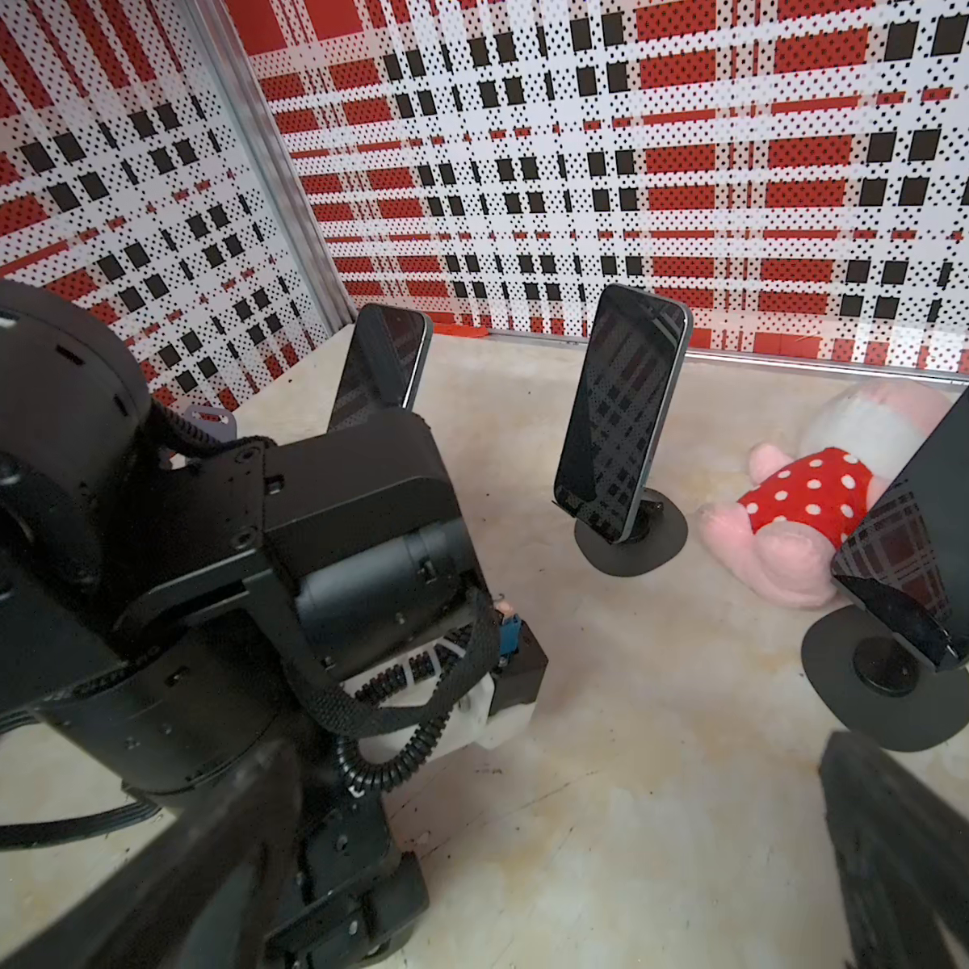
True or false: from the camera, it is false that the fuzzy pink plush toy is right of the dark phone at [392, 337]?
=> False.
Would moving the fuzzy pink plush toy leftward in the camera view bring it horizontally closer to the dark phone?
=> Yes.
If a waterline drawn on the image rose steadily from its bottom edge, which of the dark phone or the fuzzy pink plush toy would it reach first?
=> The fuzzy pink plush toy.
